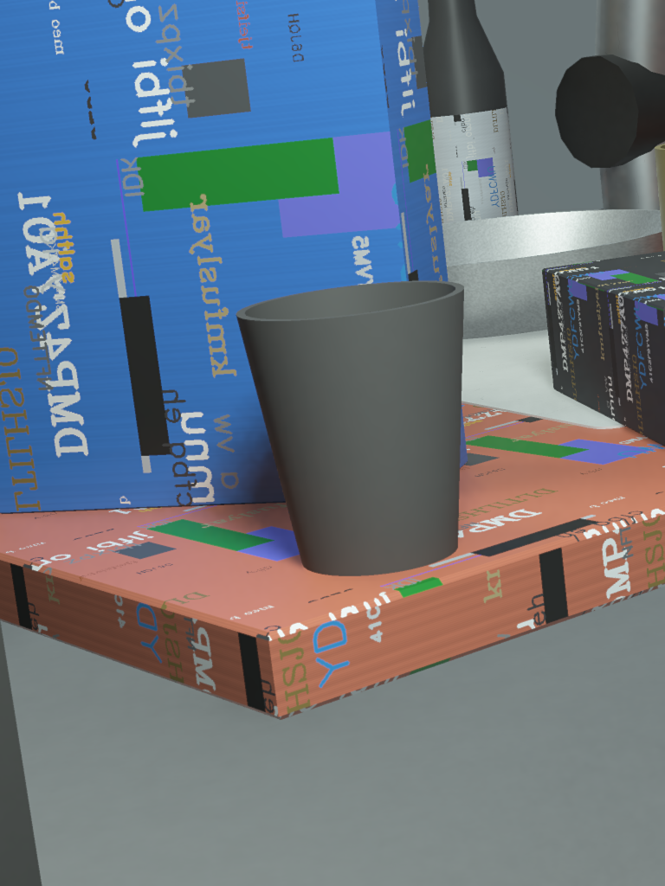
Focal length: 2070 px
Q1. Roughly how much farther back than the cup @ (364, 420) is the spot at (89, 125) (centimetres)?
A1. roughly 13.0 cm

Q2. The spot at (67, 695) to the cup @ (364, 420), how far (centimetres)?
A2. roughly 287.7 cm

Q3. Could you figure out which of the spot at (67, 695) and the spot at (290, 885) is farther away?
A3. the spot at (67, 695)

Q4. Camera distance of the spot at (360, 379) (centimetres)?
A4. roughly 67.7 cm

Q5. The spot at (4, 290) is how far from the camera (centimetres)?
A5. roughly 84.0 cm

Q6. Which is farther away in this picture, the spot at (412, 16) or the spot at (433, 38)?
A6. the spot at (433, 38)

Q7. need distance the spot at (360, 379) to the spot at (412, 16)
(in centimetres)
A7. roughly 19.9 cm

